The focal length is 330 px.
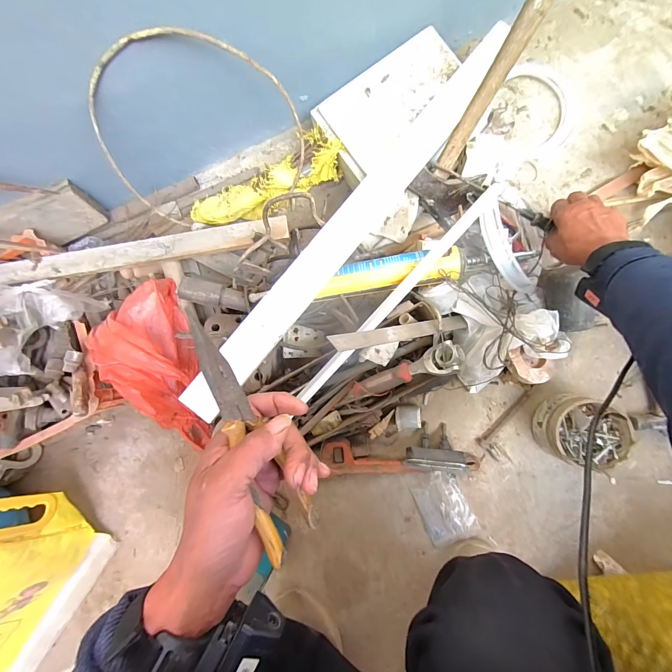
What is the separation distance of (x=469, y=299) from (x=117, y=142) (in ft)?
2.042

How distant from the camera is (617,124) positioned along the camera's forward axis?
0.596 m

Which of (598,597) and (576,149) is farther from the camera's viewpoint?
(576,149)

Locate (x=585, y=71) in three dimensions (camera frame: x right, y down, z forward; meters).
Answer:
(0.452, -0.479, 0.604)

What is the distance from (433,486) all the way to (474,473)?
7.4cm

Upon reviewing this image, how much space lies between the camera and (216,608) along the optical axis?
21.9 cm

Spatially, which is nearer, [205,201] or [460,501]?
[460,501]

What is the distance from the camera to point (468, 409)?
0.591m

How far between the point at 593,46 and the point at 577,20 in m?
0.062

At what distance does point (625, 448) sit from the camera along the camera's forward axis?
0.486 m

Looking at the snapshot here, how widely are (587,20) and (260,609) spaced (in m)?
1.010

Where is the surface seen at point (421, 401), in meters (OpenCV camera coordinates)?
(0.155, 0.118, 0.602)

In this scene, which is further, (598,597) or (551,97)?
(551,97)

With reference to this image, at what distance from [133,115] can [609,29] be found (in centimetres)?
85.3

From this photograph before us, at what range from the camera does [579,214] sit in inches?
18.10

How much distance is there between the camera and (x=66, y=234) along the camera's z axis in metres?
0.644

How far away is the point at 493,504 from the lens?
1.881 feet

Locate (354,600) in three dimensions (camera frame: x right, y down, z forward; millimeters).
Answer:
(33, 471, 595)

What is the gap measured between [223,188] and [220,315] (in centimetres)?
26.0

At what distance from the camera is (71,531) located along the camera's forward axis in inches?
23.36

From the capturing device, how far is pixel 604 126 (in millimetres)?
599
